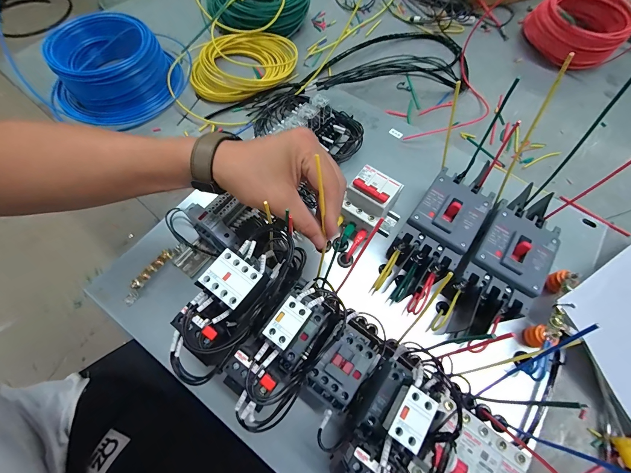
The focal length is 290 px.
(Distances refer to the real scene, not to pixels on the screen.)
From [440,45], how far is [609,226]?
0.458m

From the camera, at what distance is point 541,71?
1.902ft

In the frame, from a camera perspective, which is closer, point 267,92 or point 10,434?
point 10,434

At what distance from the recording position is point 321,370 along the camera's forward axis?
261 mm

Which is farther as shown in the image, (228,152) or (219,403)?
(219,403)

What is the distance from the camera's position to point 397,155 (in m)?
0.479

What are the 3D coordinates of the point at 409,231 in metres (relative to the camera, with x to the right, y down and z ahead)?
(0.114, -0.006, 0.349)

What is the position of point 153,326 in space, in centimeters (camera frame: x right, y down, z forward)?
(-19.9, 11.1, 35.2)

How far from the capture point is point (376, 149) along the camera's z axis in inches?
18.73

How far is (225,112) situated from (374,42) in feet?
1.131

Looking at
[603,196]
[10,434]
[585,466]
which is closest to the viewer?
[10,434]

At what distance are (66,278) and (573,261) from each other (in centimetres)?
138.6

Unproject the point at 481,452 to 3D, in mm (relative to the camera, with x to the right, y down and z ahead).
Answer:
(142, 186, 246)

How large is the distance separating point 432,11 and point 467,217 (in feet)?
1.892

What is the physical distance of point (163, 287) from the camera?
372 millimetres

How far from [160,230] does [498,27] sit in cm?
78.4

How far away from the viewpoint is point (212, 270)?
260mm

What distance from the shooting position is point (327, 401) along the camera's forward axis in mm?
277

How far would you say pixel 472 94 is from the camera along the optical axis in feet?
1.783

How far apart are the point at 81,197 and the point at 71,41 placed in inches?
16.07

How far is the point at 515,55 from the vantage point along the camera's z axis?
0.595 metres

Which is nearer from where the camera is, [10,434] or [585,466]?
[10,434]

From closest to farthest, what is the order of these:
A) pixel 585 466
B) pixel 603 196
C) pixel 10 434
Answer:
pixel 10 434, pixel 585 466, pixel 603 196
